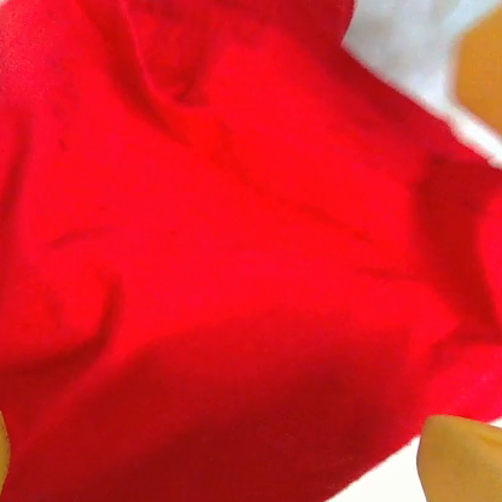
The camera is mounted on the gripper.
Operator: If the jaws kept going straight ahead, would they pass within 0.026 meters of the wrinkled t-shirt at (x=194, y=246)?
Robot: yep
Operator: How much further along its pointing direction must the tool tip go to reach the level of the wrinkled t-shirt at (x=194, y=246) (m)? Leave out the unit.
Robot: 0.109
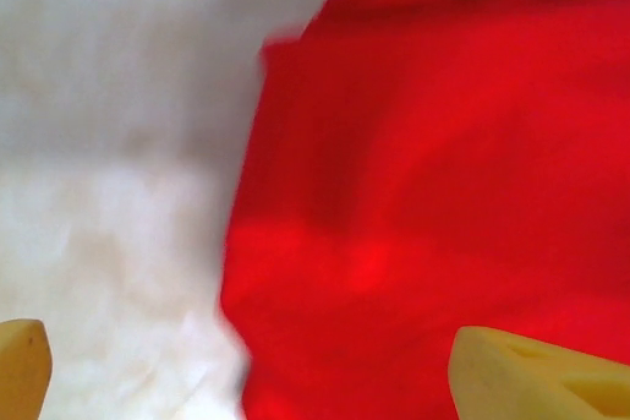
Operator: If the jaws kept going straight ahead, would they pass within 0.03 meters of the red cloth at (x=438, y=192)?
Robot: nope
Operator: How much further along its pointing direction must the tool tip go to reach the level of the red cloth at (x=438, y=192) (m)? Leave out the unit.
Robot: 0.094
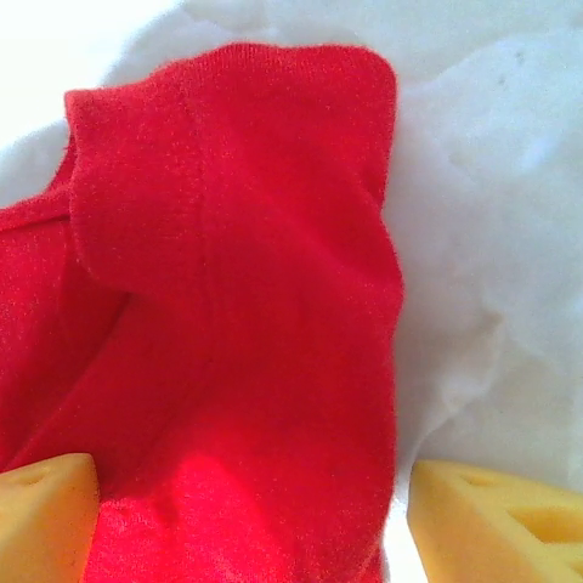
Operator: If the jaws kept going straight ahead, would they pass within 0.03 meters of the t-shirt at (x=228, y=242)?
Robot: nope
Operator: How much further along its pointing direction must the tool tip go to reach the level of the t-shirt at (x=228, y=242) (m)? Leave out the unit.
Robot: 0.008
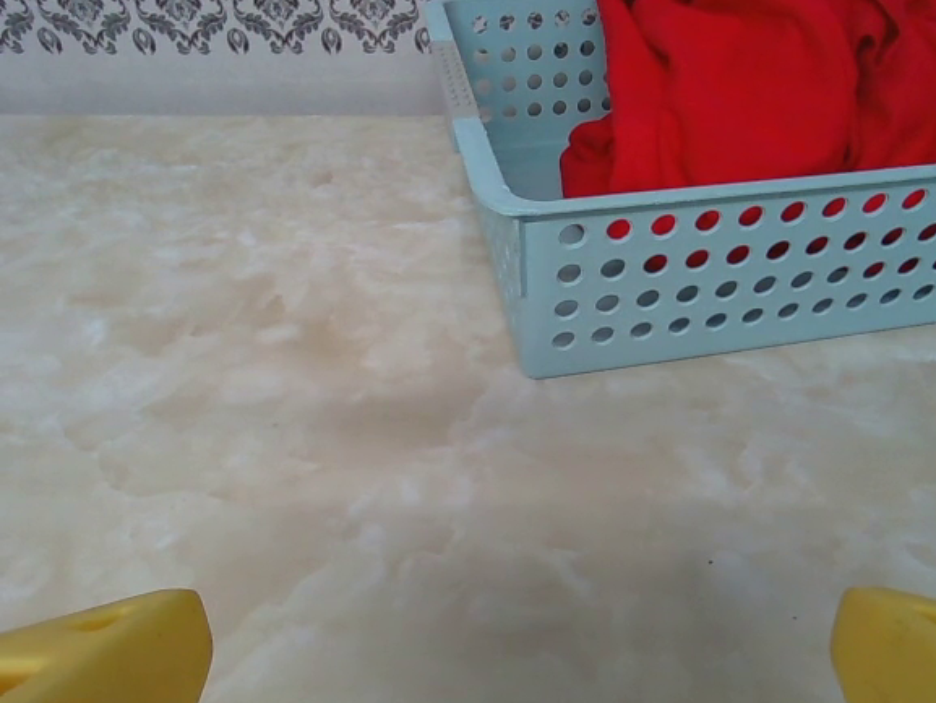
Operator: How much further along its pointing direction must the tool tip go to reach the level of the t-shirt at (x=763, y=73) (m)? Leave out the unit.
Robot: 0.203
